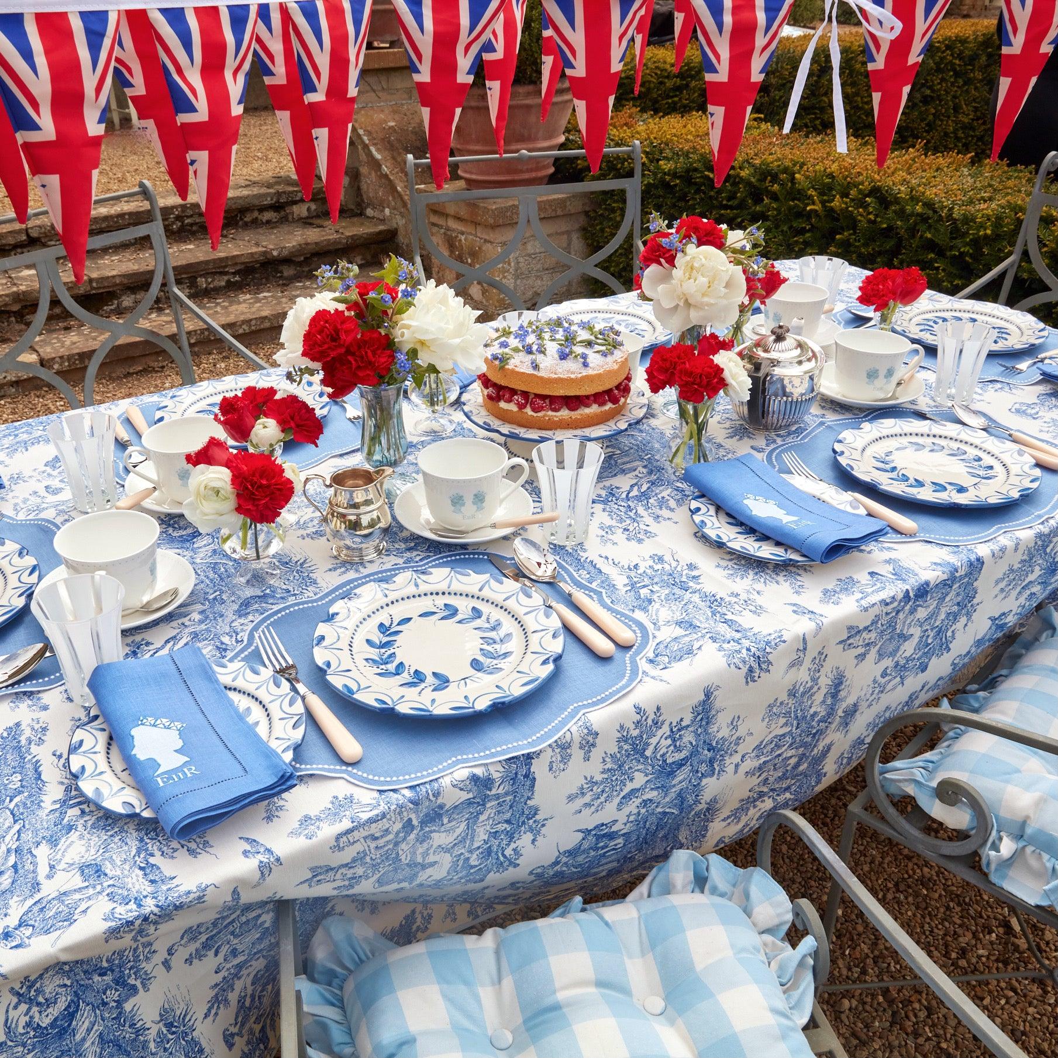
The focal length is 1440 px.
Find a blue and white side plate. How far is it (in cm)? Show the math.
Position in the image: (439, 642)
Edge pixels: (314, 648), (564, 640)
Size in the image = √((564 − 314)² + (648 − 640)²) = 250 px
Physical size ≈ 24.2 cm
Distance = focal length × physical size ÷ size in the image = 1440 × 24.2 ÷ 250 = 139.4 cm
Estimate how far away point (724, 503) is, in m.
1.589
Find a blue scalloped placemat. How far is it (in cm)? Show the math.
Position in the image: (459, 736)
Edge pixels: (231, 659), (637, 681)
Size in the image = √((637 − 231)² + (681 − 659)²) = 407 px
Physical size ≈ 37.4 cm
Distance = focal length × physical size ÷ size in the image = 1440 × 37.4 ÷ 407 = 132.3 cm
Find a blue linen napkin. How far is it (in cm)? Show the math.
Position in the image: (185, 740)
Edge pixels: (113, 661), (244, 807)
Size in the image = √((244 − 113)² + (807 − 661)²) = 196 px
Physical size ≈ 17.1 cm
Distance = focal length × physical size ÷ size in the image = 1440 × 17.1 ÷ 196 = 125.6 cm
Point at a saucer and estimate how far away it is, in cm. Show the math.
Position in the image: (165, 580)
Edge pixels: (38, 586), (193, 583)
Size in the image = √((193 − 38)² + (586 − 583)²) = 155 px
Physical size ≈ 16.0 cm
Distance = focal length × physical size ÷ size in the image = 1440 × 16.0 ÷ 155 = 148.6 cm
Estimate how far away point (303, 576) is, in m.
1.514
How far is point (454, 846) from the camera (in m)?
1.305
